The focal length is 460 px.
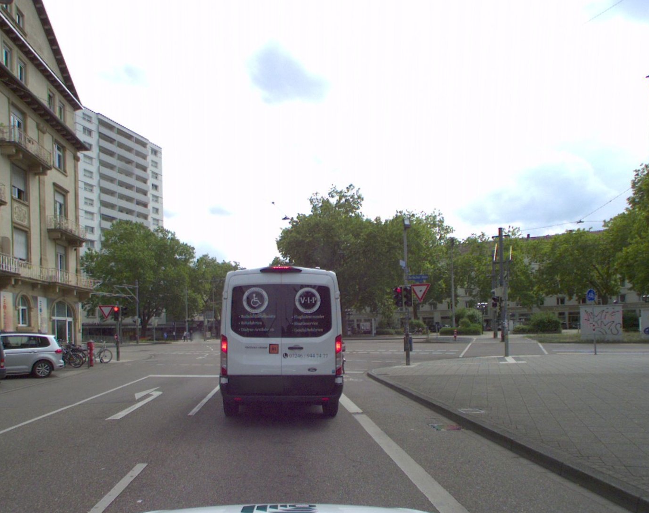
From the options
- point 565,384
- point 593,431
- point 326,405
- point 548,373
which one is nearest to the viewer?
point 593,431

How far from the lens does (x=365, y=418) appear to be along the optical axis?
757 centimetres

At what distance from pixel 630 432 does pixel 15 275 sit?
26.2 m

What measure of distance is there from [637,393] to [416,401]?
385 cm

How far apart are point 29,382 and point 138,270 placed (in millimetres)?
62950

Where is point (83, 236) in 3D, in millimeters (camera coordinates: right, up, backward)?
(-17564, 1466, -31998)

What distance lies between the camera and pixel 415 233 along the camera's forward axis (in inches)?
2581

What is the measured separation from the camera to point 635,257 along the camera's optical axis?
182 ft

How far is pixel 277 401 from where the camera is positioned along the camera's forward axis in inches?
310

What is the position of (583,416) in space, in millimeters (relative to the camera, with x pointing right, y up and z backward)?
(3734, -2339, -6905)

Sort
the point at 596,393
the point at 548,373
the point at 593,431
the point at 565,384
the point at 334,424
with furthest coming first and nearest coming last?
the point at 548,373 > the point at 565,384 > the point at 596,393 > the point at 334,424 > the point at 593,431

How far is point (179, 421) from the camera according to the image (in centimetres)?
709

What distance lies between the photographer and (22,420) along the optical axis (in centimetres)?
773

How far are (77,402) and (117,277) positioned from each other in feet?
229

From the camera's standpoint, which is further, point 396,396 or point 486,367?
point 486,367

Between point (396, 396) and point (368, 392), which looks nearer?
point (396, 396)

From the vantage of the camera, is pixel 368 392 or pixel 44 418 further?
pixel 368 392

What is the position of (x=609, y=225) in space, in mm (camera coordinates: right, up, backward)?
(42652, 4001, -76924)

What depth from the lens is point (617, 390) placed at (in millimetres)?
9136

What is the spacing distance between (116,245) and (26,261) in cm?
5471

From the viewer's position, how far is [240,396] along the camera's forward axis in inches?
268

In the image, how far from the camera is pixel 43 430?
6.79m

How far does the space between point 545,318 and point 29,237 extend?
5157 centimetres
